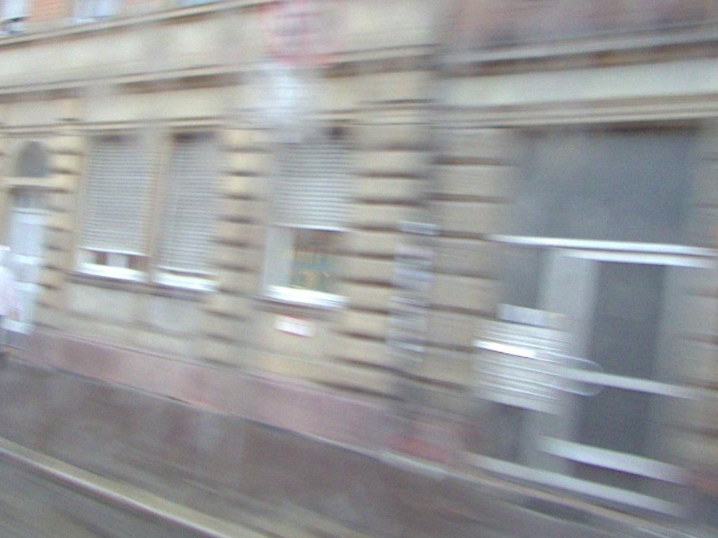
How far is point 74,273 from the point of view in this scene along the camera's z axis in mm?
8597

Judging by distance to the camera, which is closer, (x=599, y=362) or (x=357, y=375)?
(x=599, y=362)

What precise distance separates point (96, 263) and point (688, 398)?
24.8 feet

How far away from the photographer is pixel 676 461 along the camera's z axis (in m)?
5.68

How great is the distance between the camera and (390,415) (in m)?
6.22

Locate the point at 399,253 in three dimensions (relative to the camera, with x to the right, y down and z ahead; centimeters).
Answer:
(40, -15, 659)

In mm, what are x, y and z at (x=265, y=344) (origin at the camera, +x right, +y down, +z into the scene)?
(-1132, 868, 7308)

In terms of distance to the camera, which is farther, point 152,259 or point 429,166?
point 152,259

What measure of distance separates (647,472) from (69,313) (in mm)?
7457

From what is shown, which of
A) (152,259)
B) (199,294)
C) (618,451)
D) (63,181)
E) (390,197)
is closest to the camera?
(618,451)

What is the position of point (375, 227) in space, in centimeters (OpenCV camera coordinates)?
(15, -43, 681)

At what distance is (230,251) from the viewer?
24.3 ft

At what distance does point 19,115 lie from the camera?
940 centimetres

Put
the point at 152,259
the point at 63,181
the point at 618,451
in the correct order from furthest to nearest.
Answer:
the point at 63,181 > the point at 152,259 > the point at 618,451

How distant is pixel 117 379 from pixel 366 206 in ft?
13.3

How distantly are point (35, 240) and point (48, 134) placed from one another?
1665 millimetres

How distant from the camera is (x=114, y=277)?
27.0ft

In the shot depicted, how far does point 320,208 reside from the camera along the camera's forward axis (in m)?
7.37

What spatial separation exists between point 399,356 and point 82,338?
470 cm

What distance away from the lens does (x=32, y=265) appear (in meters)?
9.50

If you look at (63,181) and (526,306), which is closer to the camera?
(526,306)

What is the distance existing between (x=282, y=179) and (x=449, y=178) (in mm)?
2116

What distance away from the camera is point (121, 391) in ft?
25.0
